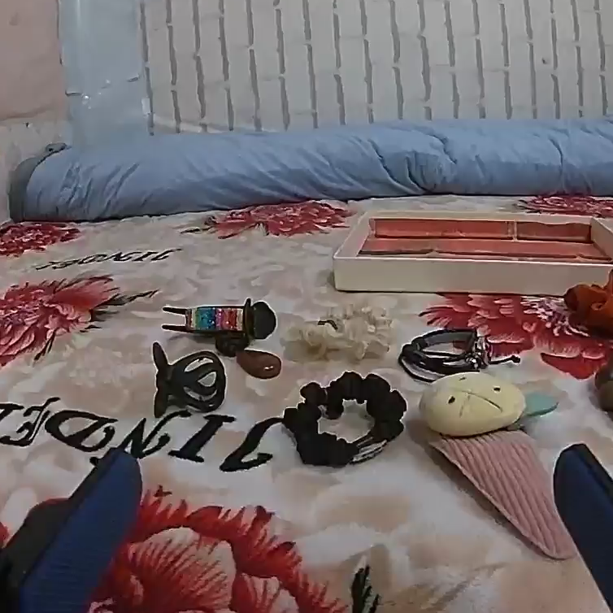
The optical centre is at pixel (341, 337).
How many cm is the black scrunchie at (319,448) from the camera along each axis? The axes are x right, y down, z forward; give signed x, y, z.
(-1.3, 7.2, 25.9)
